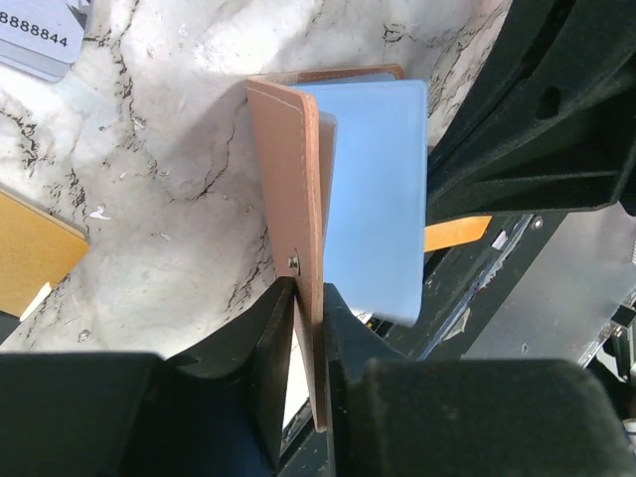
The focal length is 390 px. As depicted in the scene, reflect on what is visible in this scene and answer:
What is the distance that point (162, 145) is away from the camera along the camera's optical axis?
14.3cm

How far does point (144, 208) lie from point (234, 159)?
4.0cm

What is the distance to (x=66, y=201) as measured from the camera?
0.13 metres

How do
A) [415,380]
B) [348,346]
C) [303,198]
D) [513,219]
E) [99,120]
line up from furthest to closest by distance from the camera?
[513,219] → [99,120] → [303,198] → [348,346] → [415,380]

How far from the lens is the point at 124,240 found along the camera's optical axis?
14.9 centimetres

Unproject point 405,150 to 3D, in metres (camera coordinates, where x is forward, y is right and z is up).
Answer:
(0.144, 0.032, 0.034)

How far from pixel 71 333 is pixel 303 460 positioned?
0.21 meters

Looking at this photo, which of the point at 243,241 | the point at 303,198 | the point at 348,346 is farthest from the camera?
the point at 243,241

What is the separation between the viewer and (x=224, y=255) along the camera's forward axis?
17.7cm

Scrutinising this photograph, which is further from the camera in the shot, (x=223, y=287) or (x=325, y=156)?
(x=223, y=287)

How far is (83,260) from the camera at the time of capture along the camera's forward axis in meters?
0.14

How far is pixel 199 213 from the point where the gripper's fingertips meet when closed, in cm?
5.6

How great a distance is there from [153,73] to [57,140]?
0.04 m

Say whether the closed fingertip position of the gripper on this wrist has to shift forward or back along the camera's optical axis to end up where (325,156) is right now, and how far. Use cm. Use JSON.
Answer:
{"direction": "back", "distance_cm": 4.6}

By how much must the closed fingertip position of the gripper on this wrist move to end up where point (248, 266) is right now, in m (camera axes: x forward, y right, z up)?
(0.039, -0.028, 0.007)

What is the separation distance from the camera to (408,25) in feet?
0.60

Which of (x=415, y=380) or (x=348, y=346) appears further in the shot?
(x=348, y=346)

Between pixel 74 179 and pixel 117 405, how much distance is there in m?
0.12

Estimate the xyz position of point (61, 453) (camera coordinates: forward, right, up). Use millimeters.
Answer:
(29, -20, -16)

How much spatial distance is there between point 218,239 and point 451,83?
15.2 cm

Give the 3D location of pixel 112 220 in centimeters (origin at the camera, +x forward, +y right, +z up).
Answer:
(14.4, -7.7, 0.9)

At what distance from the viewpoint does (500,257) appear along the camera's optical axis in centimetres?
32.5

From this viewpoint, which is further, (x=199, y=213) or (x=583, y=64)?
(x=199, y=213)

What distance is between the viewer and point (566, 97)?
103 millimetres

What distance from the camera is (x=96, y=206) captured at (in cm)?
13.9

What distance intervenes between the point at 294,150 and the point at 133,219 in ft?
0.26

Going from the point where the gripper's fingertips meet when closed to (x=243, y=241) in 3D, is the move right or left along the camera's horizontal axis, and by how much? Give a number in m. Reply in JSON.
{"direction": "left", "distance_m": 0.029}
